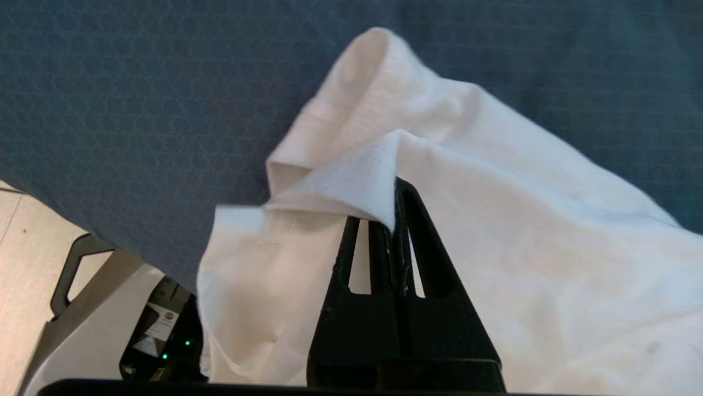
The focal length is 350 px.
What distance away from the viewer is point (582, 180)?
156 mm

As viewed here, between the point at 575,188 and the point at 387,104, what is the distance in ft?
0.304

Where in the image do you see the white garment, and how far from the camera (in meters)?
[510,220], 0.148 meters

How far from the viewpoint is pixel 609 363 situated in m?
0.162

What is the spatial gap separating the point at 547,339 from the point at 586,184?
0.233 ft

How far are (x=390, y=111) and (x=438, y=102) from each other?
0.020 meters

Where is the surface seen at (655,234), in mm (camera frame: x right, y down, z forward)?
(131, 16, 151)

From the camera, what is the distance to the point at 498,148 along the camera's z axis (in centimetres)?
15.0

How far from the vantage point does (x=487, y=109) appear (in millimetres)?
149

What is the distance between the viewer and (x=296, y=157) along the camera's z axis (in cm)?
14.9

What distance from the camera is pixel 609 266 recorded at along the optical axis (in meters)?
0.151

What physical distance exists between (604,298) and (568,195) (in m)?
0.048

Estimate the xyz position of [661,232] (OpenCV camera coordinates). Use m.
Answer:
(0.134, 0.015, 0.152)

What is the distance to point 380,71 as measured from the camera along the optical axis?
0.440 feet

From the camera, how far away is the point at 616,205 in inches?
6.22
